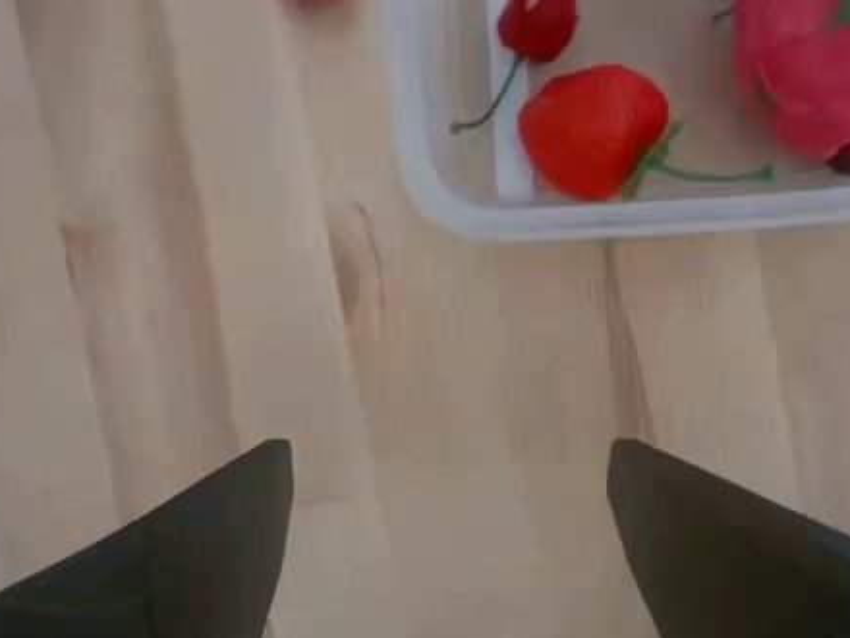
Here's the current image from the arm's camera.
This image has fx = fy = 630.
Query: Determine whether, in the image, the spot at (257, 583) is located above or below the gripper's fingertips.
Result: Below.
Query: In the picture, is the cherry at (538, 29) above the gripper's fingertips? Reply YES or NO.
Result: YES.
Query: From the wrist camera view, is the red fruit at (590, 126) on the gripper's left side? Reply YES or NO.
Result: NO.
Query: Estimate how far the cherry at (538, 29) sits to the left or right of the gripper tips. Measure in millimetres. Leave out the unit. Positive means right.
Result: 31
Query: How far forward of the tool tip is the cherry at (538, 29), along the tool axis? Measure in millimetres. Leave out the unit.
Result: 118
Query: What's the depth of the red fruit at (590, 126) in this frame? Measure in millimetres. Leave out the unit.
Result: 178
